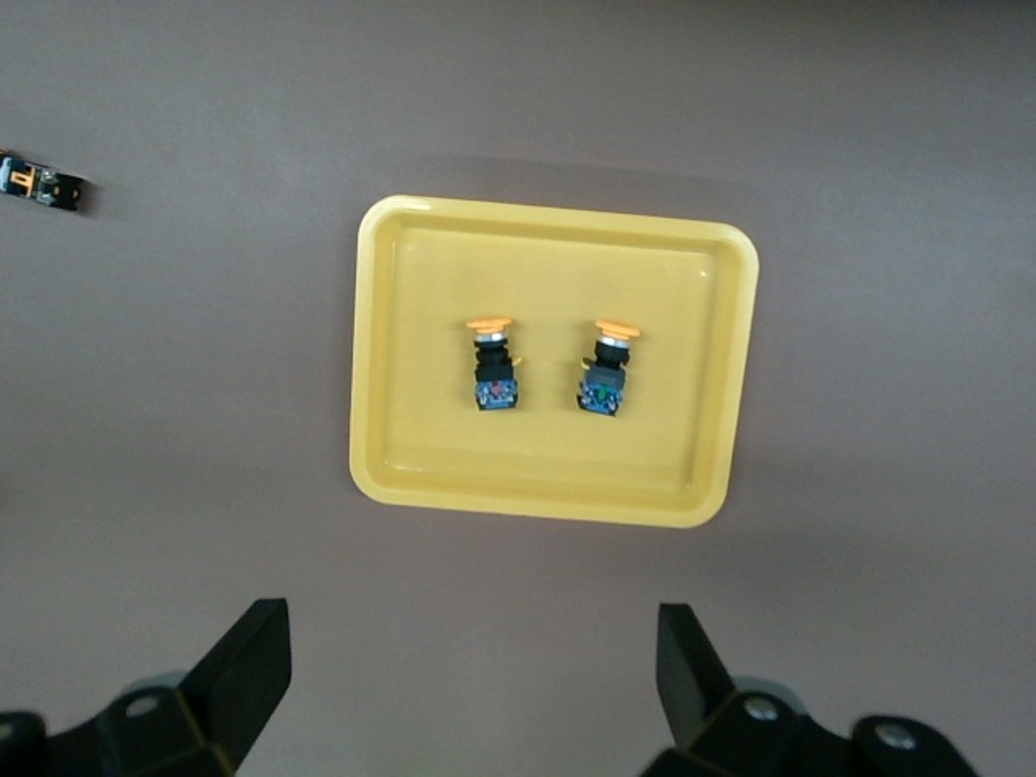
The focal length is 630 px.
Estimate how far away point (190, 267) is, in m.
0.549
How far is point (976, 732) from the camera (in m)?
0.614
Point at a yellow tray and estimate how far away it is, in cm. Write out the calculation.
Position in the image: (444, 263)
Edge pixels: (355, 346), (742, 378)
Size in the image = √((742 - 355)² + (378 - 346)²) = 388 px
True size ≈ 33.0 cm
Distance from the camera = focal length × true size / size in the image = 630 × 33.0 / 388 = 53.6 cm
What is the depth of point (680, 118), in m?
0.524
